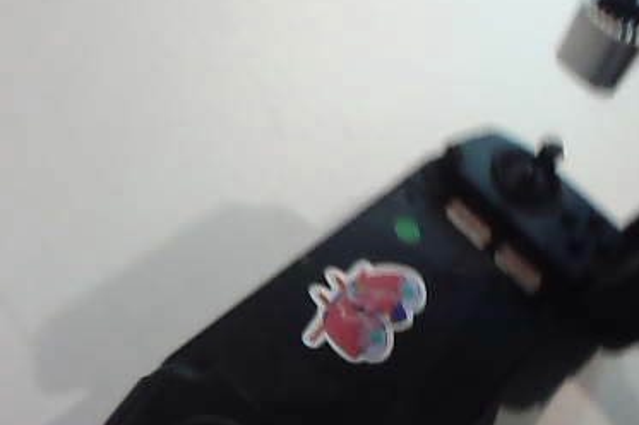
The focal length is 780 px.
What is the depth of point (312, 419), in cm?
22.8
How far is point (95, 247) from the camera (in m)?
0.260
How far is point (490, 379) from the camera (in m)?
0.259
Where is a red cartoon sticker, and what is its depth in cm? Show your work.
Position in the image: (372, 302)
Edges: (317, 305), (412, 318)
Apparent size = √((412 − 317)² + (318 − 305)²) = 96 px
Real size ≈ 3.3 cm
Depth = focal length × real size / apparent size = 780 × 3.3 / 96 = 26.8 cm
